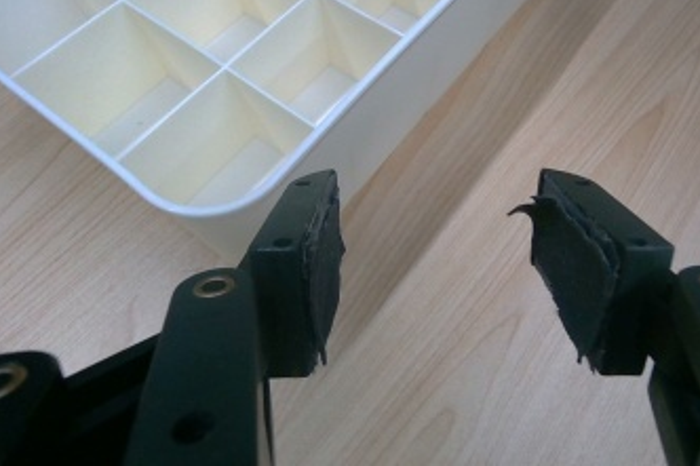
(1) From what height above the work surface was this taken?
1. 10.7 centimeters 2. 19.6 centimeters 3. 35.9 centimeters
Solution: 2
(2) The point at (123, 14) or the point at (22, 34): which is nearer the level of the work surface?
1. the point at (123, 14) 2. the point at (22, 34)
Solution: 2
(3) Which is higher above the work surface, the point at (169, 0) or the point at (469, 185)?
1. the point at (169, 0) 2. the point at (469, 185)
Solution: 1
